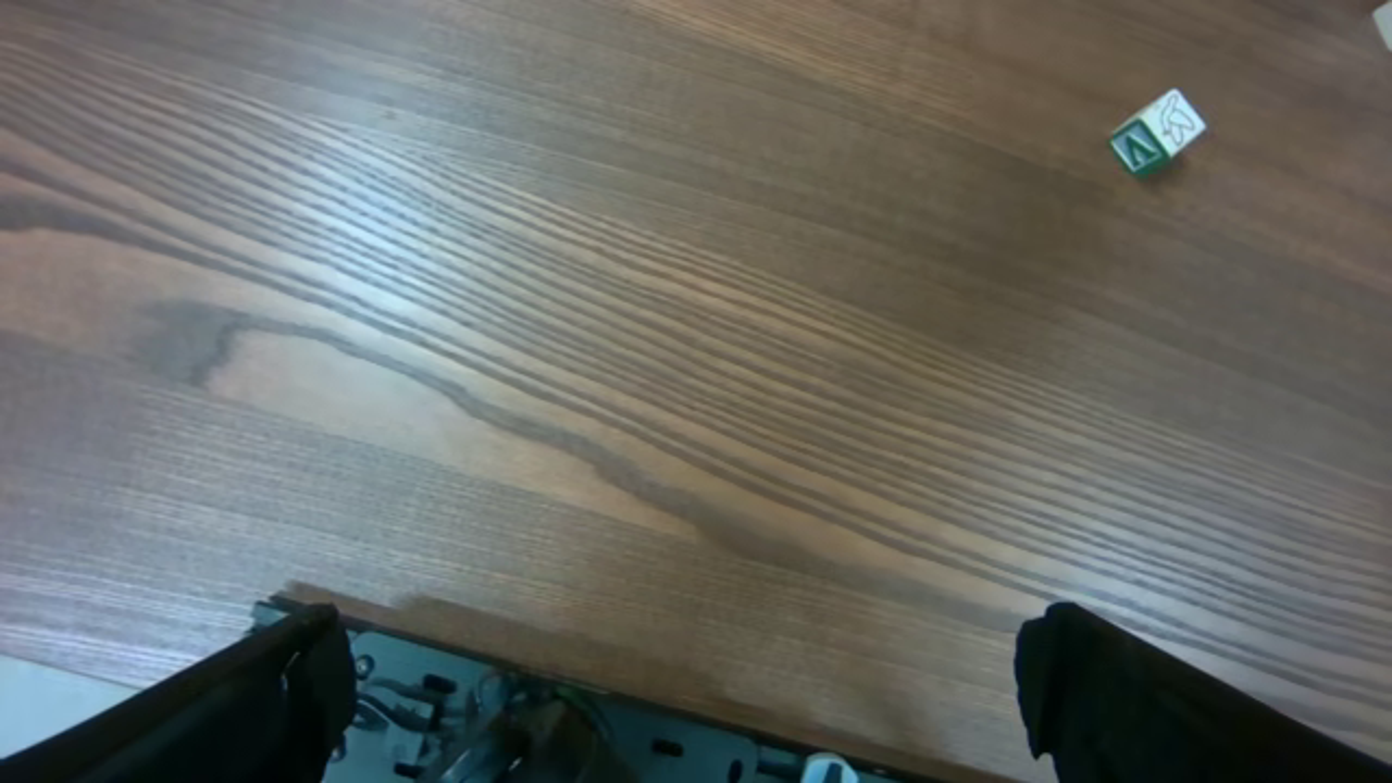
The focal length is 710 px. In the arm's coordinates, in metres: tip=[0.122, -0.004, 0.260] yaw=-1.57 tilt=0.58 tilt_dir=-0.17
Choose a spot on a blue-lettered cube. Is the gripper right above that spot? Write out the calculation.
Blue-lettered cube: pixel (1166, 127)
Where the gripper would land: (635, 516)
Error right in the image ≈ 0.290 m
Error up in the image ≈ 0.218 m
Image right, in the arm's axes = (cos(yaw), sin(yaw)) = (cos(-1.57), sin(-1.57)) = (0.001, -1.000)
Image up, in the arm's axes = (-sin(yaw), cos(yaw)) = (1.000, 0.001)
Move = error right × image right + error up × image up = 0.290 × (0.001, -1.000) + 0.218 × (1.000, 0.001) = (0.218, -0.290) m
Goal = tip + move = (0.122, -0.004) + (0.218, -0.290) = (0.340, -0.294) m
Length of the move = √(0.218² + (-0.290)²) = 0.363 m
Lined up (within 0.02 m)? 0.363 ≥ 0.02, so no
